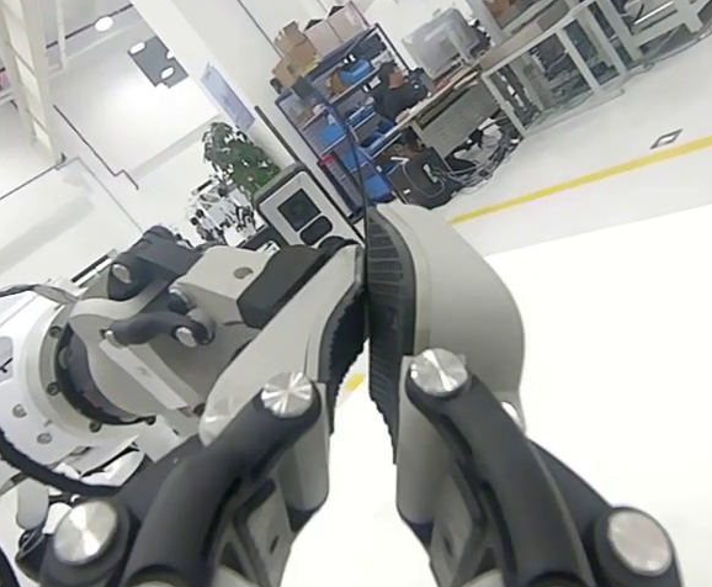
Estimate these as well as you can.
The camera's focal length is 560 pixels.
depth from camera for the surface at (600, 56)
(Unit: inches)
142.6 inches
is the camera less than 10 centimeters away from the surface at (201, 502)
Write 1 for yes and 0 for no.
1
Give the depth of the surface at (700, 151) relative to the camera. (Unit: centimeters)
220.0 centimeters
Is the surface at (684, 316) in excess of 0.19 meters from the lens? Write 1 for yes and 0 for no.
1
